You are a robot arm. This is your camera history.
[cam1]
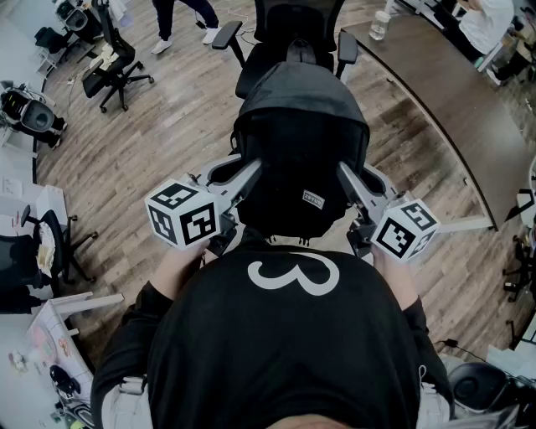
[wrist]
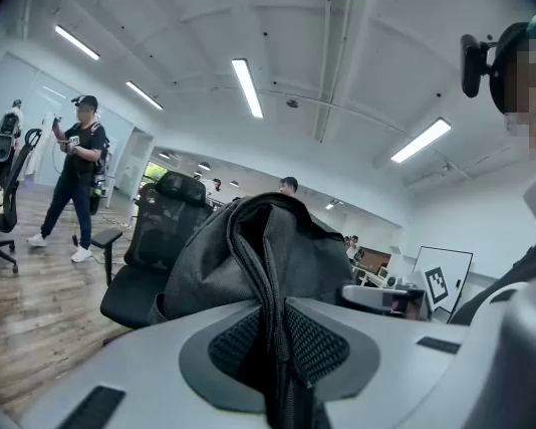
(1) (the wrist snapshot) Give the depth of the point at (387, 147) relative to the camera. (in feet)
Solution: 8.7 feet from the camera.
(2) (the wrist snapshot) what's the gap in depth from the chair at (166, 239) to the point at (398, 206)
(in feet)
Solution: Estimated 7.2 feet.
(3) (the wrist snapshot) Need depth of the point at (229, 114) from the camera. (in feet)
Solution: About 12.9 feet.
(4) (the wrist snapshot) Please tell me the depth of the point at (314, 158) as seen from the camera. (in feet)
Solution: 11.8 feet or so.
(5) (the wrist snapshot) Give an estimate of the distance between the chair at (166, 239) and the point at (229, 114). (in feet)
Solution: It comes to 14.1 feet.
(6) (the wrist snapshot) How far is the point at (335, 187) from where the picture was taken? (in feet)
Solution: About 11.4 feet.
